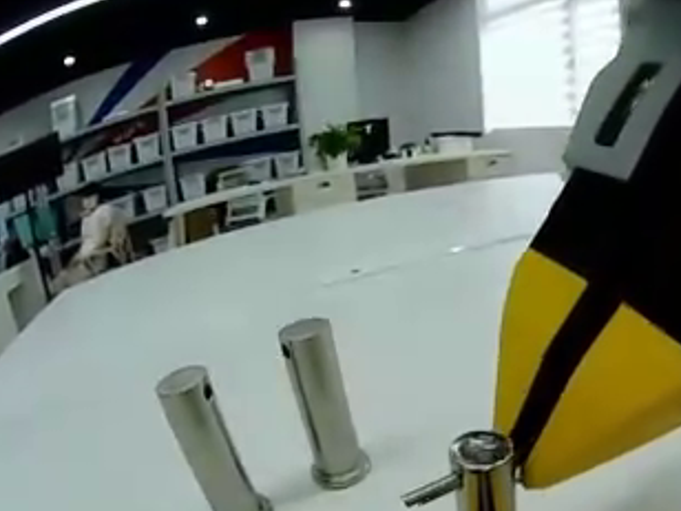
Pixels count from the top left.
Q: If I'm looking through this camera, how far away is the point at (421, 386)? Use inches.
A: 9.2 inches, roughly.
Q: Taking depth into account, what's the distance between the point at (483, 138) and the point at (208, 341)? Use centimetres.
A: I get 413.1 centimetres.
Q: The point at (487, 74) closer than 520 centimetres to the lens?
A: Yes
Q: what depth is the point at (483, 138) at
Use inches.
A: 161.2 inches, roughly.
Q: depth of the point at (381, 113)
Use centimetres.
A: It's roughly 562.4 centimetres from the lens.
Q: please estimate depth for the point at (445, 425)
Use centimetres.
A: Maybe 19.5 centimetres.
